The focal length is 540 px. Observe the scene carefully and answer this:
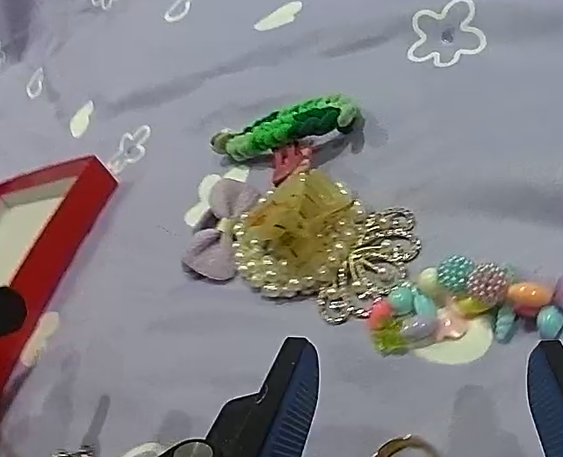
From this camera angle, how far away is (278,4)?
14.62 inches

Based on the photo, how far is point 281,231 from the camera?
0.681 feet

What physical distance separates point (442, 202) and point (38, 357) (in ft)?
0.793

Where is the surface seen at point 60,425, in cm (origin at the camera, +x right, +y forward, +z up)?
(-11.6, 24.5, -9.7)

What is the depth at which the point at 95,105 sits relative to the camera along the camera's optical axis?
1.599ft

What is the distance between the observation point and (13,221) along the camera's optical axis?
0.454 metres

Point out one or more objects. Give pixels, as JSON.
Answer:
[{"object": "colourful bead bracelet", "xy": [476, 302]}]

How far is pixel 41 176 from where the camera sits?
1.377 ft

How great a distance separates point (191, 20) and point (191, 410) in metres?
0.333

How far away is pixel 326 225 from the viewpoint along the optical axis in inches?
8.21

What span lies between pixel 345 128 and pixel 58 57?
1.448 feet

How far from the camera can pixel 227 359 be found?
0.217 m

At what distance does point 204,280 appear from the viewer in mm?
254

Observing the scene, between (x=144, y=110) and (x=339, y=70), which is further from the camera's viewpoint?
(x=144, y=110)

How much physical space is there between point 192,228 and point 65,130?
0.985ft

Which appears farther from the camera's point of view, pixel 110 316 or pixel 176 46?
pixel 176 46

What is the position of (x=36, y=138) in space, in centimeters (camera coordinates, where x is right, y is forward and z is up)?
(-26.6, 52.9, 9.1)

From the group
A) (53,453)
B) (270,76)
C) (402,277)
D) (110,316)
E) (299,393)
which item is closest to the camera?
(299,393)
